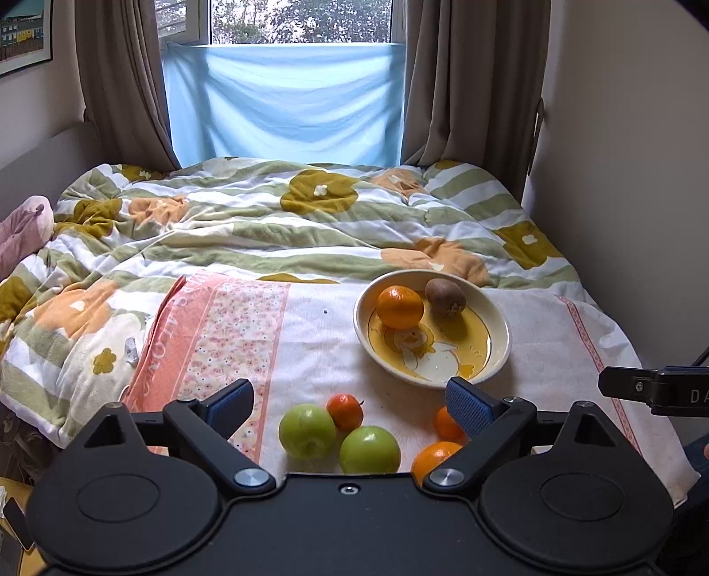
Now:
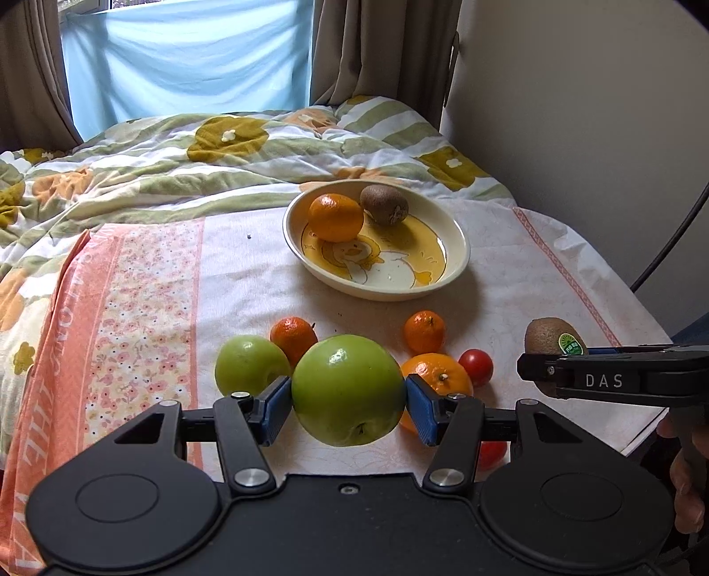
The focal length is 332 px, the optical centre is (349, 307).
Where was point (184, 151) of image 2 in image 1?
[278, 199]
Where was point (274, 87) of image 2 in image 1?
[367, 142]
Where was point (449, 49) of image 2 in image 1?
[534, 117]
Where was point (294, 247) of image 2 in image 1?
[359, 332]
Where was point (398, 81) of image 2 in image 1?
[485, 147]
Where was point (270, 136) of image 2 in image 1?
[359, 197]
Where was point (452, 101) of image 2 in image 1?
[536, 169]
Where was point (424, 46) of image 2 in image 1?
[510, 112]
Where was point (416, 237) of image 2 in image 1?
[468, 329]
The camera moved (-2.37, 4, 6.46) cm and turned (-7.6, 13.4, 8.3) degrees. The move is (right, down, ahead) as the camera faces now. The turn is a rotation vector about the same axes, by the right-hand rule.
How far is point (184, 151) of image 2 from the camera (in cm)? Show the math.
Match in image 1: (278, 199)
Lens distortion: too large to triangulate
Depth by eye ≈ 83.3 cm
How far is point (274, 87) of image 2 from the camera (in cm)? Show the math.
Match in image 1: (367, 142)
Lens distortion: too large to triangulate
Depth by eye ≈ 124.9 cm
